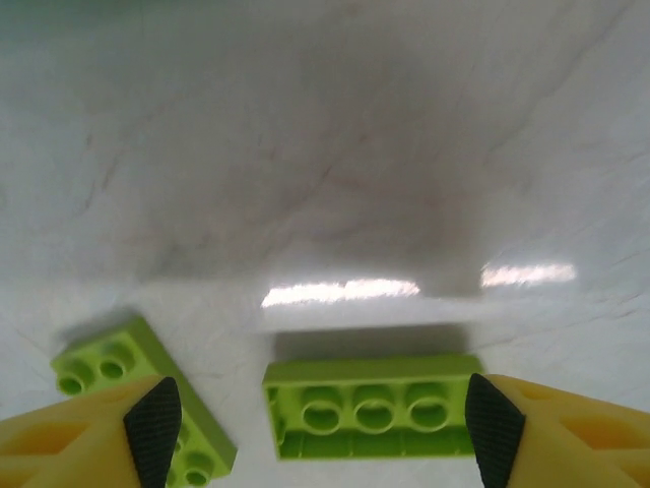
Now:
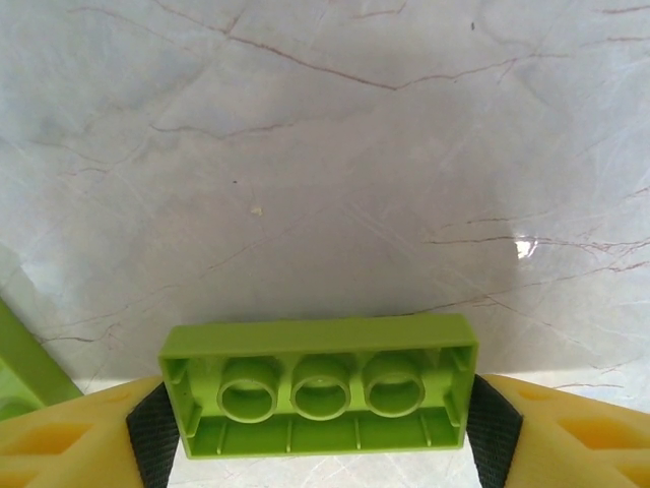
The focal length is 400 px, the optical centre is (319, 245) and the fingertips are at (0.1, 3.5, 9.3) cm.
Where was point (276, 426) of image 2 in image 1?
[341, 438]
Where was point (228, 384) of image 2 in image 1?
[307, 405]
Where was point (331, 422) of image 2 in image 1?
[383, 435]
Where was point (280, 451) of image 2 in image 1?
[345, 456]
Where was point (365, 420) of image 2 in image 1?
[408, 434]
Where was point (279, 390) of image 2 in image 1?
[344, 411]
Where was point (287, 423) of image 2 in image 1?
[350, 436]
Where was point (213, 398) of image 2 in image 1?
[296, 415]
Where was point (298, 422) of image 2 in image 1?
[358, 435]
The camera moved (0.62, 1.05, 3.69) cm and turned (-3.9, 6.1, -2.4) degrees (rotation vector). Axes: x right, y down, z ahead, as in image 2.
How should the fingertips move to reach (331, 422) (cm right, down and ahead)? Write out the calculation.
In image 1: (383, 435)
Lens distortion: too large to triangulate
Estimated depth ≈ 9.4 cm
Right of the camera = (x - centre x) × depth / focal length = (331 - 319) × 9.4 / 400 = 0.3 cm
Down from the camera = (y - centre y) × depth / focal length = (422 - 245) × 9.4 / 400 = 4.2 cm
From the fingertips = (right, down, depth) - fingertips = (0.3, 4.2, 9.4) - (0.1, 3.5, 9.3) = (0.2, 0.7, 0.1) cm
If I closed now, would that point be between the fingertips? yes
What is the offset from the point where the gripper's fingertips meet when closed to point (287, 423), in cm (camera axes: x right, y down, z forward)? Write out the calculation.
In image 1: (350, 436)
Lens distortion: small
With the camera's turn undone = (350, 436) rotated by (3.9, -6.1, 2.4) degrees = (300, 404)
Shift in y = 404 - 423 = -19 px
Pixels from centre = 404 - 245 = 159 px
Depth = (focal length × move down - pixels from centre × move ahead) / shift = (400 × 1.05 - 159 × 3.69) / (-19) = (420 - 586.71) / (-19) = -166.71 / (-19) = 8.8 cm
Right of the camera = (x - centre x) × depth / focal length = (287 - 319) × 8.8 / 400 = -0.7 cm
Down from the camera = (y - centre y) × depth / focal length = (423 - 245) × 8.8 / 400 = 3.9 cm
From the fingertips = (right, down, depth) - fingertips = (-0.7, 3.9, 8.8) - (0.1, 3.5, 9.3) = (-0.8, 0.4, -0.5) cm
If I closed now, would that point be between the fingertips? yes
